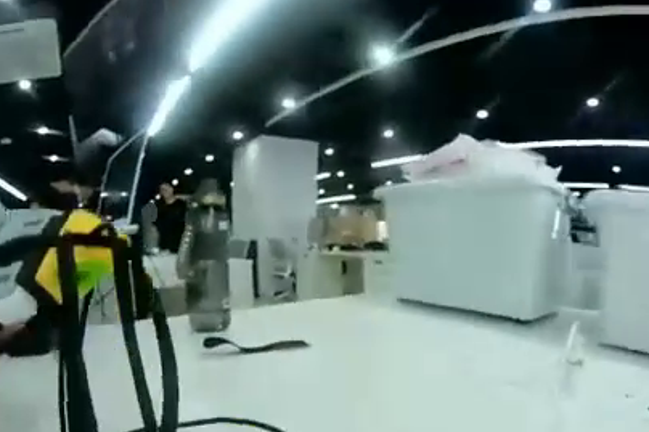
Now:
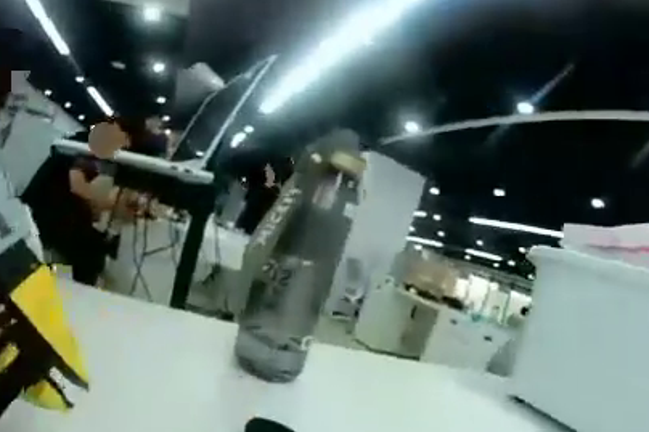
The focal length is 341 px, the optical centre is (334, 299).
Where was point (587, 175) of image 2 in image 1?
[466, 93]
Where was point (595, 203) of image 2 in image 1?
[480, 114]
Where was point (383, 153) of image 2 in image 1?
[271, 134]
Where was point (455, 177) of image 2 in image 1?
[346, 132]
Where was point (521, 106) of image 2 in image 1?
[379, 55]
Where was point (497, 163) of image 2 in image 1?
[378, 108]
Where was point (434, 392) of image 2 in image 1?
[328, 313]
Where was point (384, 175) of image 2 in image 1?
[279, 154]
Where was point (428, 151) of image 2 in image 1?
[308, 120]
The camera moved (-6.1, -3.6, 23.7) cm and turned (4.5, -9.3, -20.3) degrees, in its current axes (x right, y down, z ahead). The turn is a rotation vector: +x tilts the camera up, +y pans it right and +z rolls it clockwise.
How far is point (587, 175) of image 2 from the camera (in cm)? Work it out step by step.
Match in image 1: (466, 93)
Lens distortion: too large to triangulate
Estimated depth ≈ 301.1 cm
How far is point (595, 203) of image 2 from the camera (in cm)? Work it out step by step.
Match in image 1: (480, 114)
Lens distortion: too large to triangulate
Estimated depth ≈ 333.2 cm
